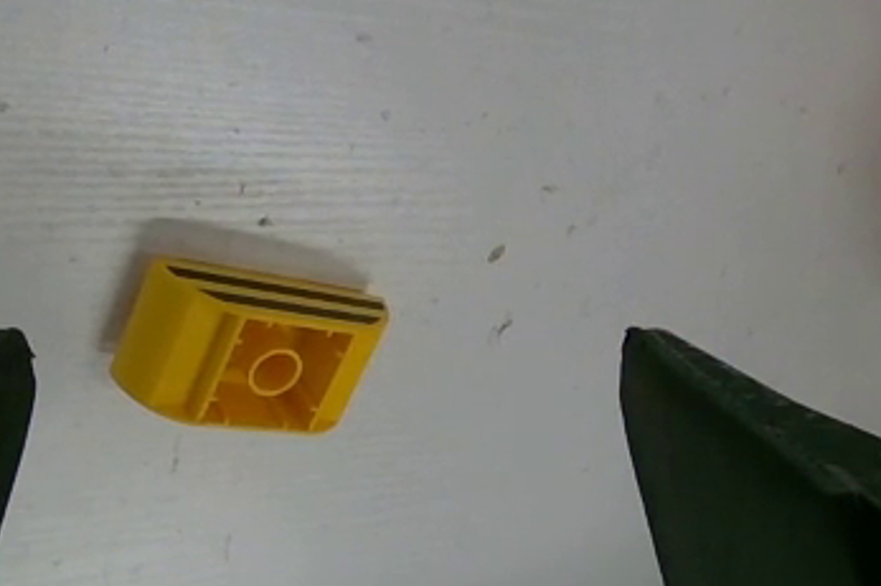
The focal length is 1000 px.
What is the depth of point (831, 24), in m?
0.282
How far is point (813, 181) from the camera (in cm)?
31.5
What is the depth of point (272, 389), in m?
0.233
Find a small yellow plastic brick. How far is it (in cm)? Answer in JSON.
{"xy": [224, 348], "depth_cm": 21.9}
